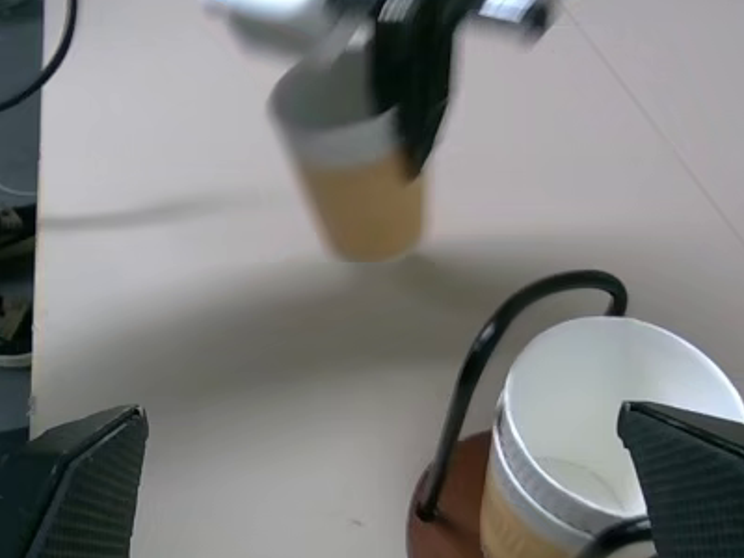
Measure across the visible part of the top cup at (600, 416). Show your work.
Physical span ≈ 6.6 cm
Edges: (522, 485), (685, 342)
Span in the image = √((685 - 522)² + (485 - 342)²) = 217 px
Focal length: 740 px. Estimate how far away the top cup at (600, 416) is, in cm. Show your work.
Distance = focal length × physical span / span in the image = 740 × 6.6 / 217 = 22.5 cm
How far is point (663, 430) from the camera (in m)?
0.095
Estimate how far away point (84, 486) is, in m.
0.077
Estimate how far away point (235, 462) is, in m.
0.336
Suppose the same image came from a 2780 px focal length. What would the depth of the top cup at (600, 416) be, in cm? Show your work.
Distance = focal length × physical span / span in the image = 2780 × 6.6 / 217 = 84.6 cm
